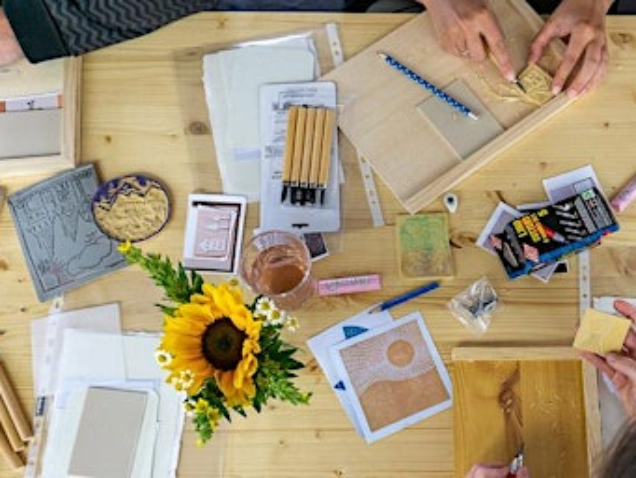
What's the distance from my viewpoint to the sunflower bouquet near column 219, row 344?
About 54.1 inches

